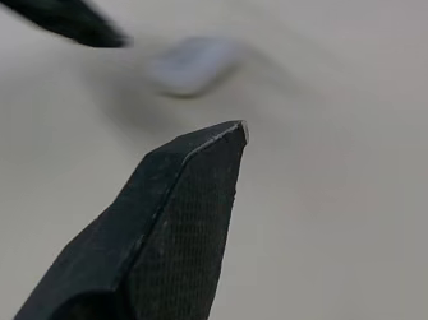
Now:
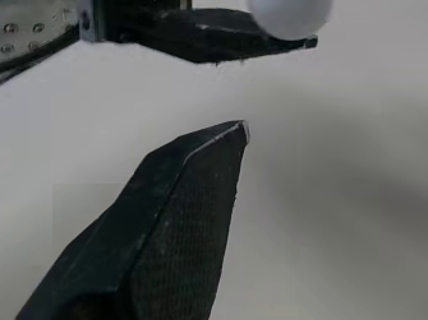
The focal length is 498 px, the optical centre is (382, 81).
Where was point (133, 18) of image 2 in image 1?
moved
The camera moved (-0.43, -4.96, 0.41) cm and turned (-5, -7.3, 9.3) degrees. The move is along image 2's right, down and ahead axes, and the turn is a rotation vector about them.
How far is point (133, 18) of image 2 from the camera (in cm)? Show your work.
Same point in image 1: it moved, so can't triangulate
Depth by eye ≈ 16.1 cm
